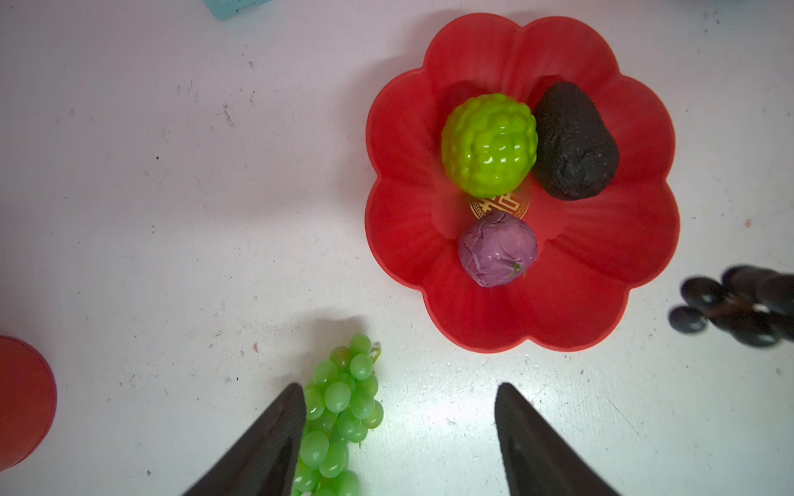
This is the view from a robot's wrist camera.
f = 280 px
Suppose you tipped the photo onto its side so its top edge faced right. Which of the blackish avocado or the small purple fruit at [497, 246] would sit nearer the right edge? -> the blackish avocado
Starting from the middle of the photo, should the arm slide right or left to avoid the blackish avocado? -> left
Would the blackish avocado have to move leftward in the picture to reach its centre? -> yes
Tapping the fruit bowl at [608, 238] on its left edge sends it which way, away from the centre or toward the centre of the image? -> away from the centre
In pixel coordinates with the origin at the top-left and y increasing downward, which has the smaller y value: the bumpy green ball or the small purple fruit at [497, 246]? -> the bumpy green ball
